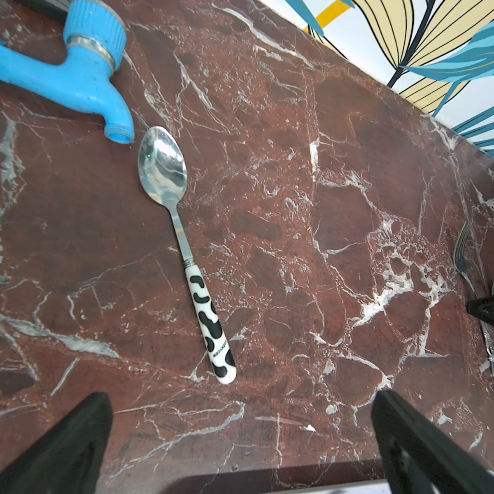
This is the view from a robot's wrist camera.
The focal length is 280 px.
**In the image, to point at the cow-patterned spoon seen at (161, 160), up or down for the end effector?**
up

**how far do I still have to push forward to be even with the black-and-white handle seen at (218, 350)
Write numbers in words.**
eight centimetres

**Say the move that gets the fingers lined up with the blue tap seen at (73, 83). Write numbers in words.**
eleven centimetres to the left and ten centimetres up

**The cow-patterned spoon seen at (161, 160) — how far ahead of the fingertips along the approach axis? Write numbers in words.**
fourteen centimetres

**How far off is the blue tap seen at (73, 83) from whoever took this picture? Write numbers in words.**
eighteen centimetres

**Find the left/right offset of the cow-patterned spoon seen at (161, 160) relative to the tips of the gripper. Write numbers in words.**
six centimetres to the left

